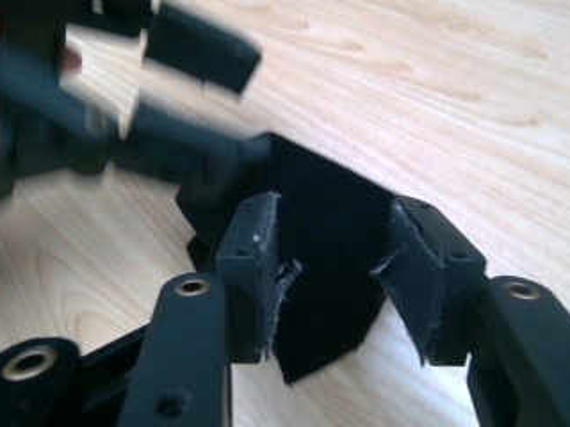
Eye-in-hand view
Input: Does the camera see the surface at [444, 264] at a greater distance than the surface at [437, 185]? Yes or no?
Output: no
Input: What's the spatial distance between the surface at [34, 251] and the surface at [444, 264]?
Output: 19.9cm
Input: Measure the surface at [437, 185] to the surface at [515, 312], straight line.
Output: 13.7cm
